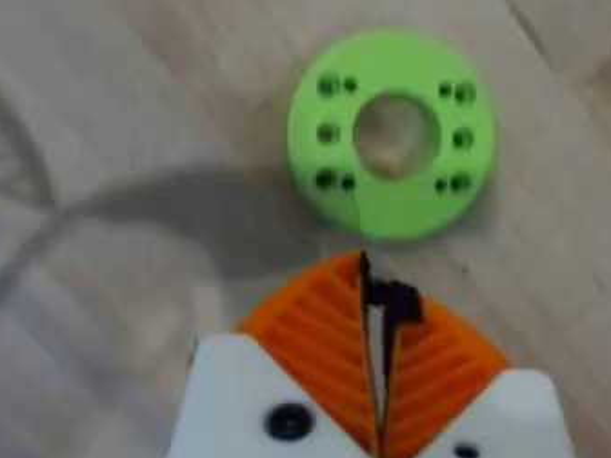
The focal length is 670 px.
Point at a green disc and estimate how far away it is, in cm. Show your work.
Location: (386, 62)
Opposite edges: (390, 29), (390, 238)
Apparent size = 238 - 29 = 209 px
Real size ~ 8.4 cm
Distance from the camera = focal length * real size / apparent size = 670 * 8.4 / 209 = 26.9 cm
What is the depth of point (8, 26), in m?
0.25
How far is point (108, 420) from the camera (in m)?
0.28
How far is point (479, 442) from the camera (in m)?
0.14
